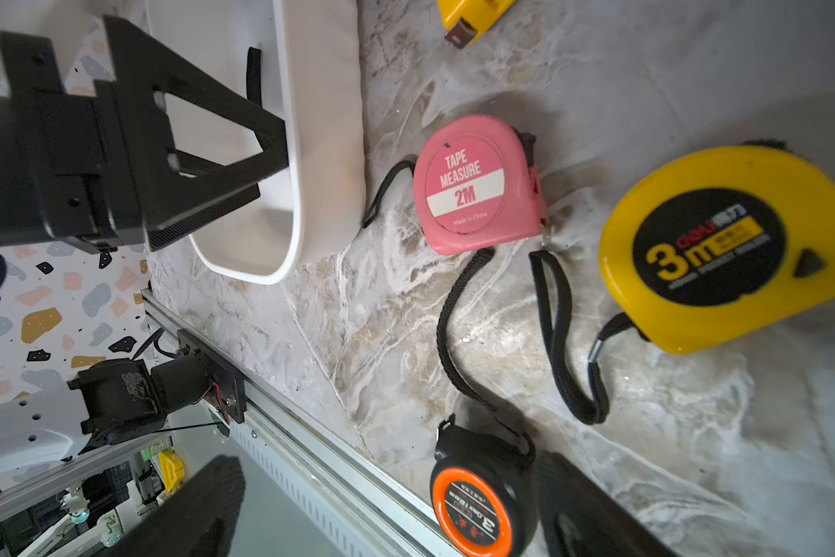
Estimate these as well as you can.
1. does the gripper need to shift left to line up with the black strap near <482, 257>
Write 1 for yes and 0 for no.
0
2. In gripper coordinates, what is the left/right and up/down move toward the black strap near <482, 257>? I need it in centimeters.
Go 4.7cm to the right and 2.3cm up.
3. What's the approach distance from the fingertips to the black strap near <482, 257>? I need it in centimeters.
9.6cm along the approach axis.
